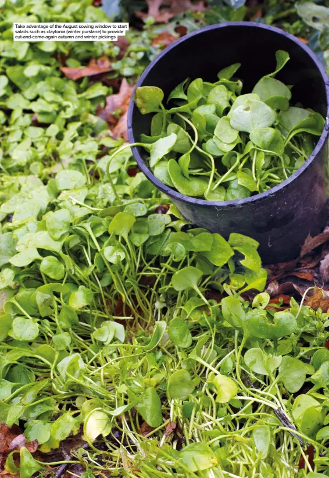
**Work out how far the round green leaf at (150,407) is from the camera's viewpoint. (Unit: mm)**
678 millimetres

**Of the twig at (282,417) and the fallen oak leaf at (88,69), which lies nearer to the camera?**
the twig

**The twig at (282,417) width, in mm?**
7 millimetres

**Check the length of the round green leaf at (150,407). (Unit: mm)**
37 millimetres

